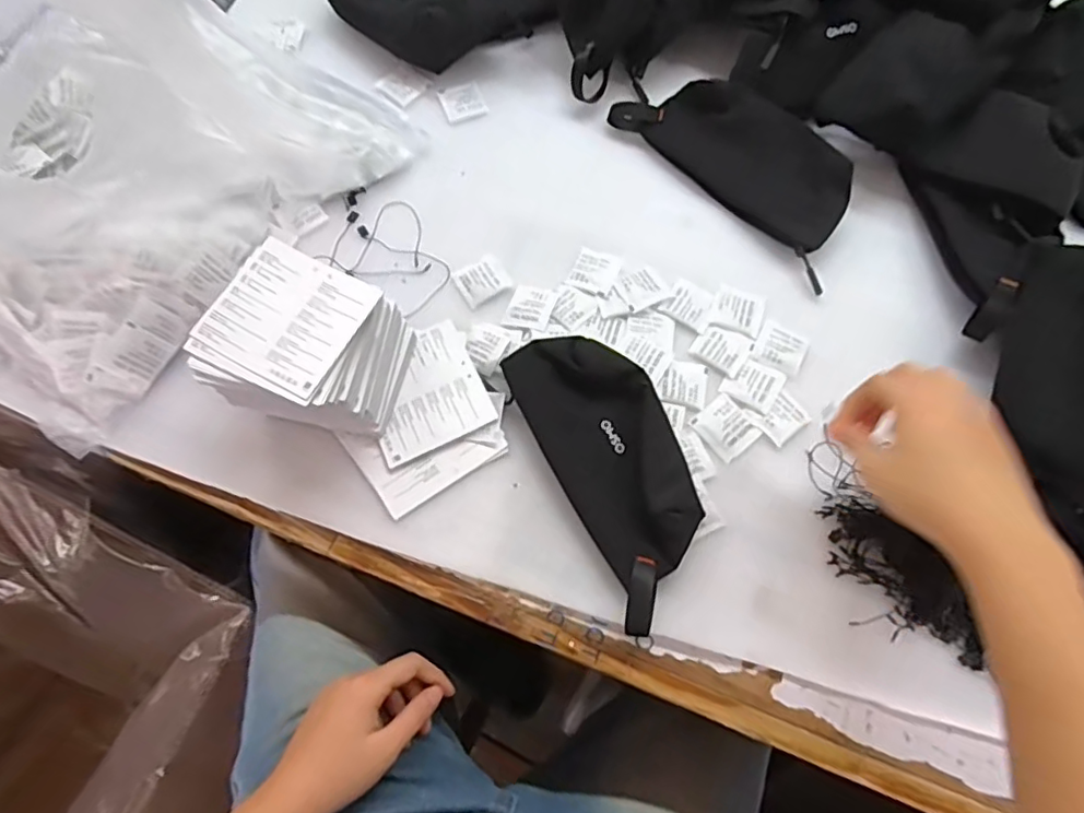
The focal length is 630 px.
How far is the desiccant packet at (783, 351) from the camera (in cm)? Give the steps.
Endpoints: (757, 336), (804, 359)
True span ~ 4.2 cm
Span in pixels = sqrt((804 - 757)**2 + (359 - 336)**2) = 52 px
Distance = focal length * true span / span in pixels = 630 * 4.2 / 52 = 50.9 cm
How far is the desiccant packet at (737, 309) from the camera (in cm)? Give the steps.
Endpoints: (712, 302), (763, 321)
True span ~ 4.4 cm
Span in pixels = sqrt((763 - 712)**2 + (321 - 302)**2) = 54 px
Distance = focal length * true span / span in pixels = 630 * 4.4 / 54 = 51.3 cm
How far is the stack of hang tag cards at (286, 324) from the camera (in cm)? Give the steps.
Endpoints: (209, 306), (397, 398)
True span ~ 15.5 cm
Span in pixels = sqrt((397 - 209)**2 + (398 - 306)**2) = 209 px
Distance = focal length * true span / span in pixels = 630 * 15.5 / 209 = 46.7 cm
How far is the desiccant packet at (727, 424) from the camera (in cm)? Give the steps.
Endpoints: (707, 405), (747, 450)
True span ~ 4.6 cm
Span in pixels = sqrt((747 - 707)**2 + (450 - 405)**2) = 60 px
Distance = focal length * true span / span in pixels = 630 * 4.6 / 60 = 48.3 cm
